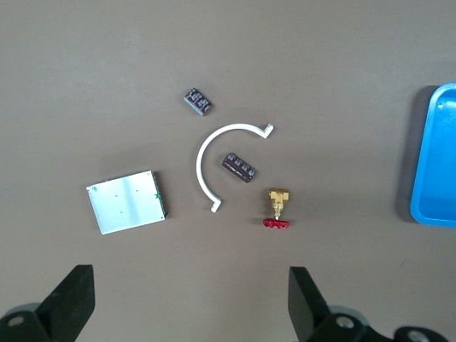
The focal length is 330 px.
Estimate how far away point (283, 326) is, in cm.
68.4
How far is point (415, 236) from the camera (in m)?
0.650
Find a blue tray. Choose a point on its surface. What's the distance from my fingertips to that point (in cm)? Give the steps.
Where the fingertips would meet: pixel (191, 284), depth ≈ 16.4 cm
Blue tray: pixel (447, 194), depth ≈ 63.3 cm
Ahead = object depth - fingertip depth = 63.3 - 16.4 = 46.9 cm
Right of the fingertips ≈ 46.4 cm
Down from the fingertips ≈ 0.6 cm
Distance = √(ahead² + right² + down²) = √(46.9² + 46.4² + 0.6²) = 66.0 cm
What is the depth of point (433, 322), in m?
0.672
